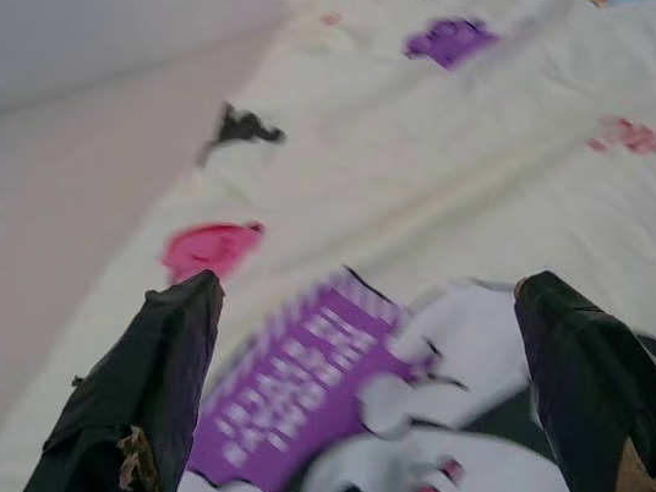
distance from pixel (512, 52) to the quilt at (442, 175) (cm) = 16.5
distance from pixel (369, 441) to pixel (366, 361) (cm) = 3.4
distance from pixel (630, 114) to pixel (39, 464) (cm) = 33.8
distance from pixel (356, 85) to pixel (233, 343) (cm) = 28.7
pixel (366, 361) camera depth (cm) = 22.4
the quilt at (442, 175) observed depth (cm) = 31.2
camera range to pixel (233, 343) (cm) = 26.0
